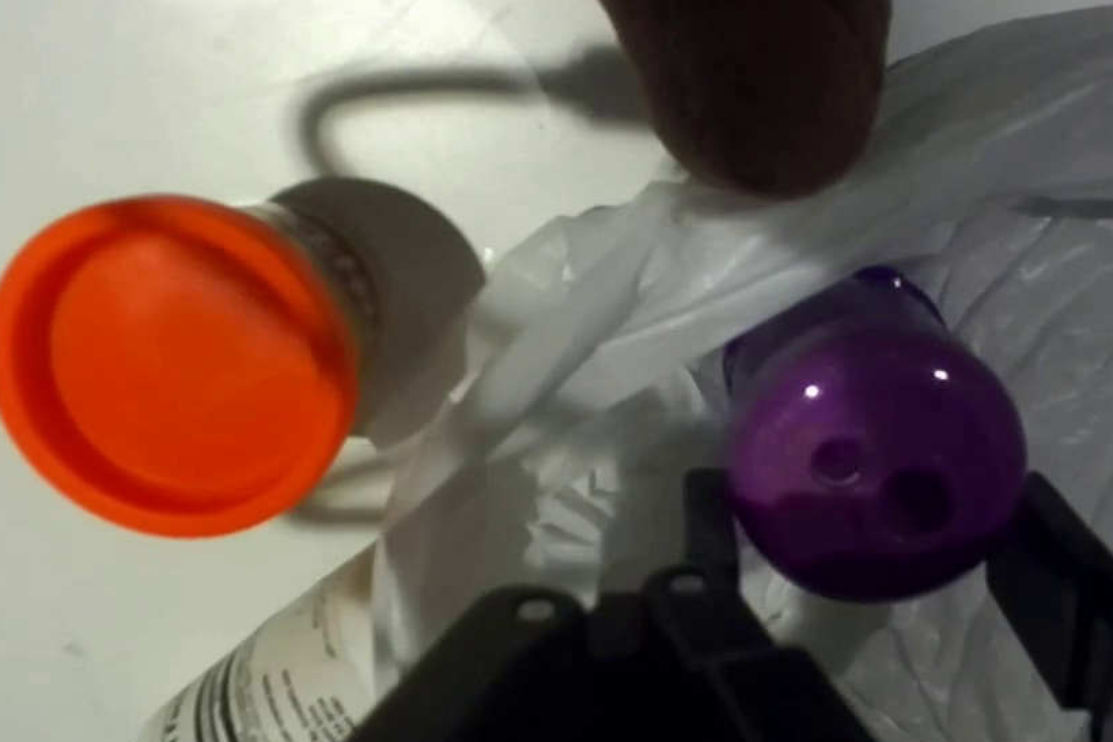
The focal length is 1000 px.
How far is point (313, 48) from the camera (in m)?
0.183
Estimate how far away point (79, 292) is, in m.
0.142
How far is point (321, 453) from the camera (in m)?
0.150
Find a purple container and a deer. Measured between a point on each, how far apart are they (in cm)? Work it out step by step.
Purple container: pixel (878, 430), depth ≈ 14.6 cm
Deer: pixel (748, 52), depth ≈ 13.9 cm
Difference in the image plane ≈ 5.7 cm
Depth difference = 14.6 − 13.9 = 0.7 cm
Distance = √(difference in the image plane² + depth difference²) = √(5.7² + 0.7²) = 5.7 cm
